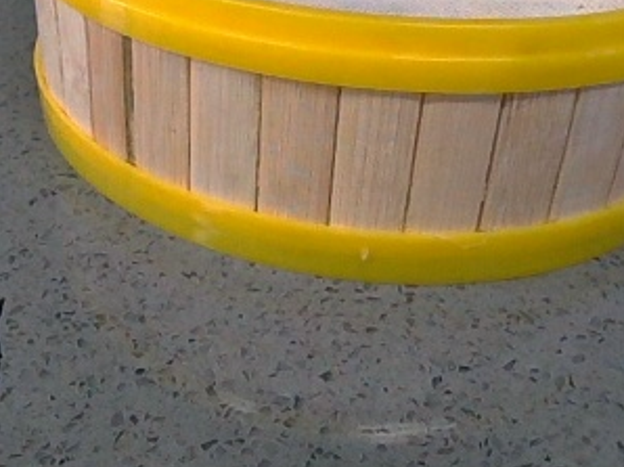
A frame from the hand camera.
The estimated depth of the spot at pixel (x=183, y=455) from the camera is 0.160 m.
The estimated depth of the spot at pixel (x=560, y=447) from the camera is 0.169 m.
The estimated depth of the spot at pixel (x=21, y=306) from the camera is 0.188 m.
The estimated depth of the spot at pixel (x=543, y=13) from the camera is 0.276 m.
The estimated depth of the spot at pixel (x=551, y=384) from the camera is 0.183 m.
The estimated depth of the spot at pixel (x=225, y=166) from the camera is 0.193 m.
